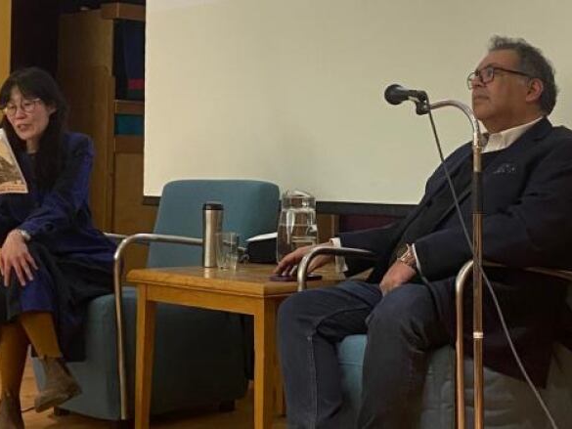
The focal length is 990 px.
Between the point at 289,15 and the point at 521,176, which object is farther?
the point at 289,15

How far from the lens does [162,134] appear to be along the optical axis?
410cm

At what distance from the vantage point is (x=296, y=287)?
2609mm

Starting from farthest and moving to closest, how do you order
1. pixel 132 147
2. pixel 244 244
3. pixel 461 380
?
pixel 132 147
pixel 244 244
pixel 461 380

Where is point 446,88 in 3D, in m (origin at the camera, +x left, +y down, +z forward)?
(-0.49, -0.38, 3.01)

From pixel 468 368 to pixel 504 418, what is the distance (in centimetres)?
14

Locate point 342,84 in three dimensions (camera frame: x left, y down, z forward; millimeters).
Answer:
(-192, -440, 3350)

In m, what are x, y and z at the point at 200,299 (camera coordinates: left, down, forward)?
(0.24, 0.24, 2.75)

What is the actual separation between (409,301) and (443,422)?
29 cm

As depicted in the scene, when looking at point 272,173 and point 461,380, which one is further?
point 272,173

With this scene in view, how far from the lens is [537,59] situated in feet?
8.42

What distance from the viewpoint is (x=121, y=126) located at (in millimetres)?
5526

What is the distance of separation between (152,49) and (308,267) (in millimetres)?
1844

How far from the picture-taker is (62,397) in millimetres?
2914

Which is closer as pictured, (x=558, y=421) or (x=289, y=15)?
(x=558, y=421)

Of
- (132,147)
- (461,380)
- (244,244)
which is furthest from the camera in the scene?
(132,147)

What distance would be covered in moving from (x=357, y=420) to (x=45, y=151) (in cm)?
145

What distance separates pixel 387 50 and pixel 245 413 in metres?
1.35

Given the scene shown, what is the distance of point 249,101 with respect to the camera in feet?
12.2

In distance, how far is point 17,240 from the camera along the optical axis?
298 centimetres

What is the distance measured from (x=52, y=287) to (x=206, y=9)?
1412 mm

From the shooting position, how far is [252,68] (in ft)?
12.1

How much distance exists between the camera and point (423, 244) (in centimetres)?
237
